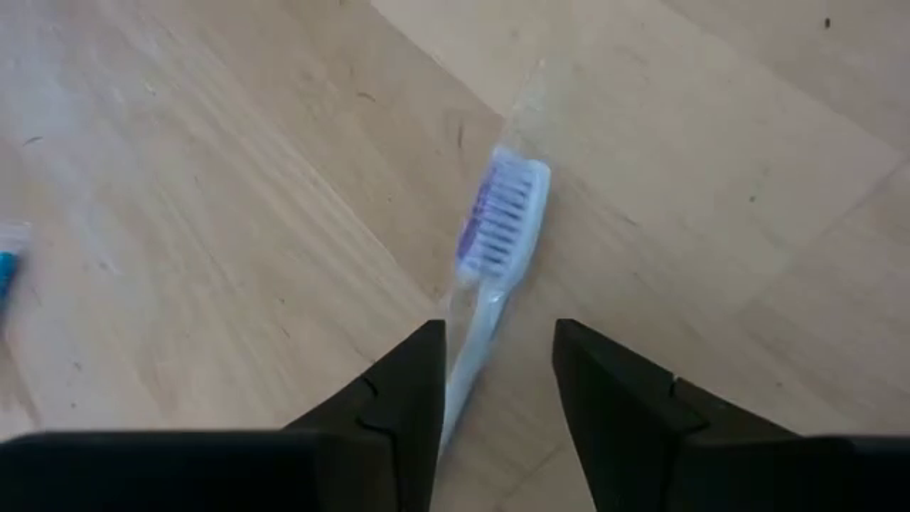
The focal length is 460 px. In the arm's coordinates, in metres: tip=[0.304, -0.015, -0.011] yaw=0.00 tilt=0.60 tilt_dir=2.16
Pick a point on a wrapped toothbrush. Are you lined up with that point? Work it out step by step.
Wrapped toothbrush: at (489, 263)
Going straight down, the gripper lands at: (501, 336)
Error right in the image ≈ -0.001 m
Error up in the image ≈ 0.017 m
Image right, in the arm's axes = (cos(yaw), sin(yaw)) = (cos(0.00), sin(0.00)) = (1.000, 0.000)
Image up, in the arm's axes = (-sin(yaw), cos(yaw)) = (0.000, 1.000)
Move = error right · image right + error up · image up = -0.001 · (1.000, 0.000) + 0.017 · (0.000, 1.000) = (-0.001, 0.017) m
Target = tip + move = (0.304, -0.015) + (-0.001, 0.017) = (0.303, 0.002) m
Distance to move = √((-0.001)² + 0.017²) = 0.017 m
Lined up (within 0.02 m)? 0.017 < 0.02, so yes
